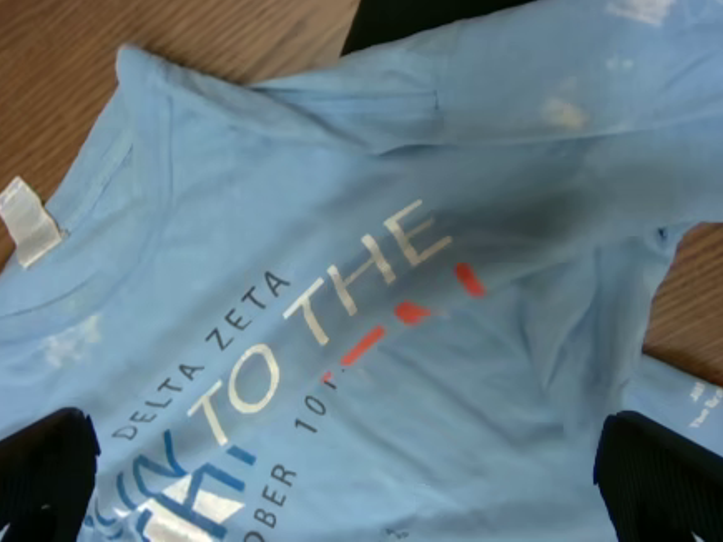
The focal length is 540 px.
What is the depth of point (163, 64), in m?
0.27
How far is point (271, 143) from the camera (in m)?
0.28
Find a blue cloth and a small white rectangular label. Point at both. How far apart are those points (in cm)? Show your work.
Blue cloth: pixel (386, 225), depth: about 28.0 cm
Small white rectangular label: pixel (30, 225), depth: about 30.8 cm
Difference across the image: about 20.2 cm
Depth difference = 30.8 - 28.0 = 2.8 cm
Total distance = sqrt(difference across the image^2 + depth difference^2) = sqrt(20.2^2 + 2.8^2) = 20.4 cm
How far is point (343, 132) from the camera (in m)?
0.27
